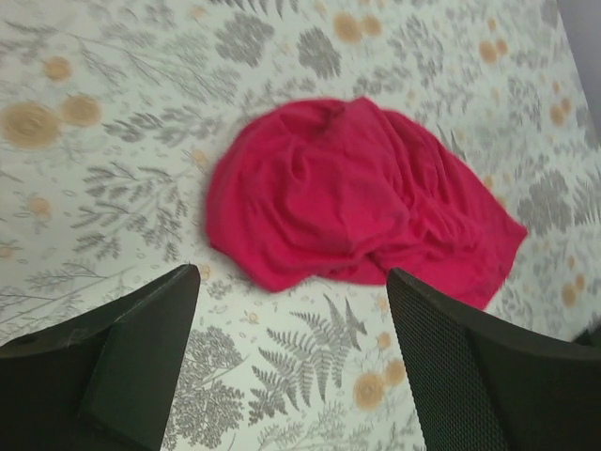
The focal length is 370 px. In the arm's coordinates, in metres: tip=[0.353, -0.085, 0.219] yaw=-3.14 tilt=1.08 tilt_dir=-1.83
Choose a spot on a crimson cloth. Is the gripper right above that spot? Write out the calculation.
Crimson cloth: at (339, 190)
Going straight down, the gripper lands at: (190, 277)
Gap right in the image ≈ 0.122 m
Gap up in the image ≈ 0.082 m
Image right, in the arm's axes = (cos(yaw), sin(yaw)) = (cos(-3.14), sin(-3.14)) = (-1.000, -0.002)
Image up, in the arm's axes = (-sin(yaw), cos(yaw)) = (0.002, -1.000)
Move = gap right * image right + gap up * image up = 0.122 * (-1.000, -0.002) + 0.082 * (0.002, -1.000) = (-0.122, -0.082) m
New position = tip + move = (0.353, -0.085) + (-0.122, -0.082) = (0.231, -0.167) m
Length of the move = sqrt((-0.122)^2 + (-0.082)^2) = 0.147 m
Lined up (within 0.02 m)? 0.147 >= 0.02, so no
